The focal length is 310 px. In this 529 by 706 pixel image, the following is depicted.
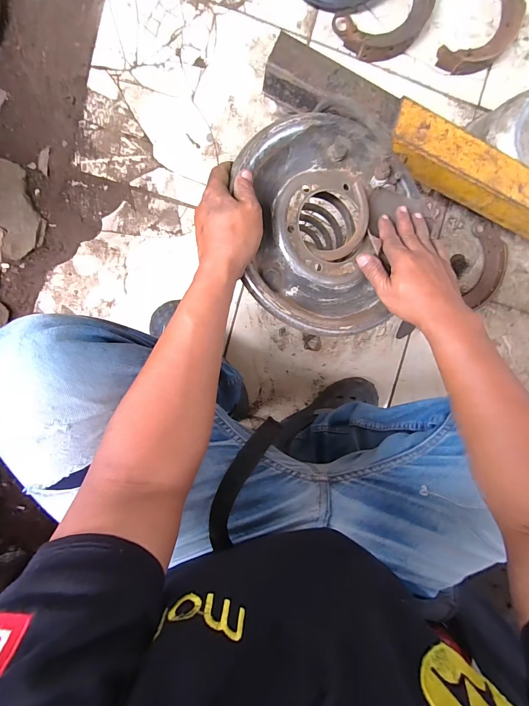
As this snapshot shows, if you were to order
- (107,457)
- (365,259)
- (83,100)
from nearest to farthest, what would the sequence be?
(107,457) < (365,259) < (83,100)

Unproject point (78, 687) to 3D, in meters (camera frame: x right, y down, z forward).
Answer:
(-0.085, 0.152, 0.150)

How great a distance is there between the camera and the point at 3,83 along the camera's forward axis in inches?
22.75

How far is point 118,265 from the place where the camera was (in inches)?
25.43

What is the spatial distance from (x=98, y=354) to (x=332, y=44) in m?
0.78

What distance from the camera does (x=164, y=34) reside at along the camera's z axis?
592 millimetres

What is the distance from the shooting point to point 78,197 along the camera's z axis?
62.5 centimetres

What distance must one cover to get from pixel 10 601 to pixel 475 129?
961 mm

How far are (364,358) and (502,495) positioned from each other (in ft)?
1.47

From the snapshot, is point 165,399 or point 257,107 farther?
point 257,107

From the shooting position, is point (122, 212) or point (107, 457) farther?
point (122, 212)

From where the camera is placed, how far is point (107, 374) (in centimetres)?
27.3

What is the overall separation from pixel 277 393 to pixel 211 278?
0.46 m

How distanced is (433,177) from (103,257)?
659mm

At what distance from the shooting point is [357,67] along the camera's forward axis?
0.64 m

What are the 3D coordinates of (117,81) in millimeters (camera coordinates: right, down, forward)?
(-290, -537, 595)

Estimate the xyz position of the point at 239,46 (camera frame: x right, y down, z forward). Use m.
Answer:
(-0.051, -0.624, 0.608)

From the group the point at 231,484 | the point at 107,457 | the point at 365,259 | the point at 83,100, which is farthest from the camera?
the point at 83,100

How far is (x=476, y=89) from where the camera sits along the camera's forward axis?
2.195 ft

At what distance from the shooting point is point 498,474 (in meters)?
0.30

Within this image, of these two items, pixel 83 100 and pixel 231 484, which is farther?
pixel 83 100

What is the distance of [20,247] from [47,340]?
1.698 ft

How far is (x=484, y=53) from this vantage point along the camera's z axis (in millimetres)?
626
